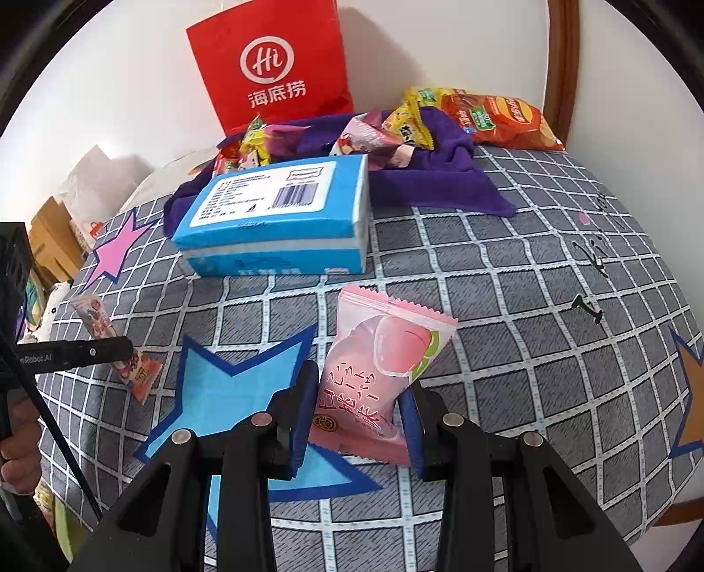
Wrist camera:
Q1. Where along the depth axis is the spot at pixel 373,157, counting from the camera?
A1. About 23.7 centimetres

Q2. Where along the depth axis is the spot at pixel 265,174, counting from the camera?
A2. About 20.1 centimetres

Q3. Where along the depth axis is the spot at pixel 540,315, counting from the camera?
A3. About 16.1 centimetres

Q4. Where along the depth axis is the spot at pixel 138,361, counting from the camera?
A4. About 17.3 centimetres

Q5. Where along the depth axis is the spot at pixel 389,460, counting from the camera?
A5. About 10.3 centimetres

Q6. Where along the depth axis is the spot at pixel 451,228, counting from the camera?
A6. About 22.3 centimetres

